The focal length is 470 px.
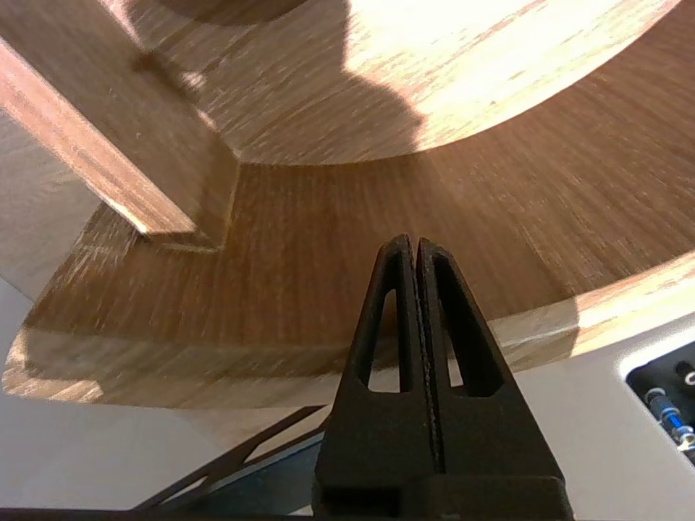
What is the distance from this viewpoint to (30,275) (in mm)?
767

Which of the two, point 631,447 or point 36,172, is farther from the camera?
point 36,172

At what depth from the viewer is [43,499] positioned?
660 mm

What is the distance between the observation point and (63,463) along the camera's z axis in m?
0.724

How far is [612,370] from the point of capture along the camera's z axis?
0.206m

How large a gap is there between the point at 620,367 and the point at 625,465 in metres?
0.052

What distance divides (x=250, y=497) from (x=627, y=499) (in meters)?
0.229

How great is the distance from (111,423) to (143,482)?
12.0 centimetres

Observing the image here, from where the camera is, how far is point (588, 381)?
0.683ft

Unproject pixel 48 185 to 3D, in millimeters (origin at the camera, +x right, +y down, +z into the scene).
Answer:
(-415, -104, 678)

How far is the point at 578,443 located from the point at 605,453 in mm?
12

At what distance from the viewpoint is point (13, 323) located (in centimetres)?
75.1

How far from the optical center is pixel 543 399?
0.707 ft

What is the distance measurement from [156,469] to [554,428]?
0.881 m

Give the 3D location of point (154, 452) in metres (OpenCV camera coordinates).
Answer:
(-0.366, 0.366, 0.909)

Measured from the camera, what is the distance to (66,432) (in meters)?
0.755

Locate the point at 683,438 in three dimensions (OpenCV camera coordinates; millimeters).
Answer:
(197, 104, 260)

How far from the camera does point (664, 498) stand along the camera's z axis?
0.152 m

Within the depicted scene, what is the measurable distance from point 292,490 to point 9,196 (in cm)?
61.5
